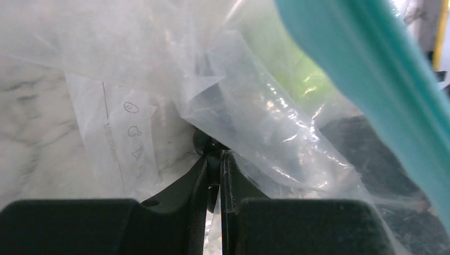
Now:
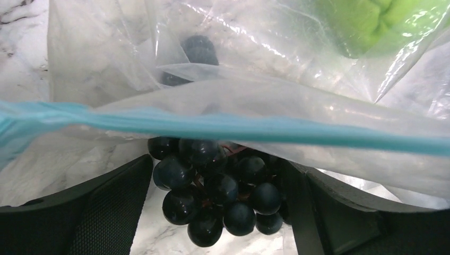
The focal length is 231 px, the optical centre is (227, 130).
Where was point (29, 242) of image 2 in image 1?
on the gripper
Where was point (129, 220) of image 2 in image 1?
on the gripper
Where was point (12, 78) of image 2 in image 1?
out of view
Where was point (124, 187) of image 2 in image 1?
on the gripper
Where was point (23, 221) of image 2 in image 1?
on the gripper
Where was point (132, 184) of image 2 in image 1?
on the gripper
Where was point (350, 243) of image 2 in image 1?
on the gripper
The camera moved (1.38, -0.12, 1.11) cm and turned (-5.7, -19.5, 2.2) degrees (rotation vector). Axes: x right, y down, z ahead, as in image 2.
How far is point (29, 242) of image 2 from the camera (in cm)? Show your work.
Match in image 1: it moves with the camera, so can't triangulate
Depth ≈ 5.7 cm
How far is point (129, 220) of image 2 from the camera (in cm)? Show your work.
Match in image 1: it moves with the camera, so can't triangulate
Depth ≈ 11.4 cm
